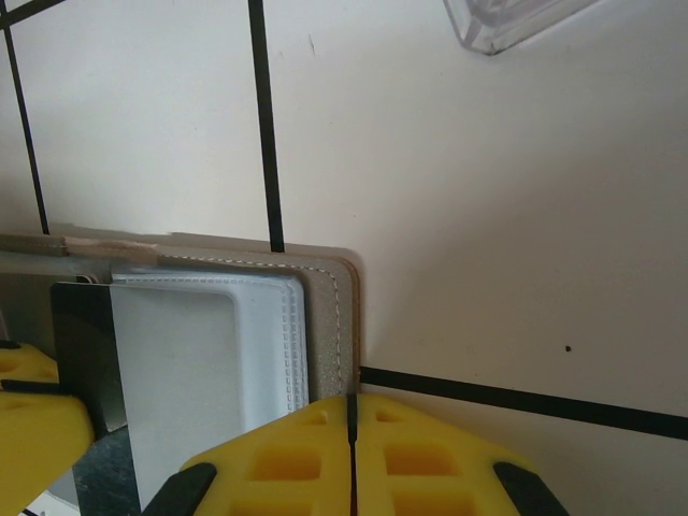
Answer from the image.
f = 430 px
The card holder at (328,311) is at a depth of 9.2 cm.
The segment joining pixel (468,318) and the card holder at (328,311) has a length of 2.9 cm.
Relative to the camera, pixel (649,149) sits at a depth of 6.3 cm.
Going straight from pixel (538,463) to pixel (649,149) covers 5.8 cm.
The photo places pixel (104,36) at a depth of 11.4 cm.
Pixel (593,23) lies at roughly 6.3 cm from the camera.
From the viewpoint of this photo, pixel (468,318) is 8.1 cm away.
